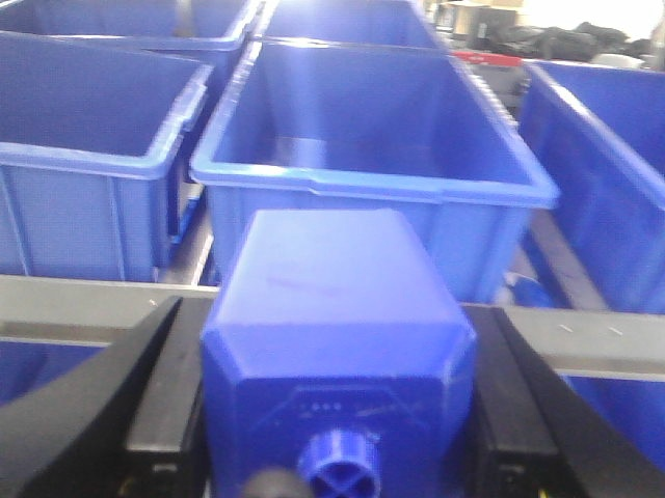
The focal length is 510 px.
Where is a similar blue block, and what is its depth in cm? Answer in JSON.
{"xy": [334, 291], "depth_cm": 9.3}
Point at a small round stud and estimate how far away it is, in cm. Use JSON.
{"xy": [342, 467], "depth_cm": 7.7}
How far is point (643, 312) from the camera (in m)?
0.590
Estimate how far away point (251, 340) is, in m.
0.080
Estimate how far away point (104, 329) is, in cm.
54.6
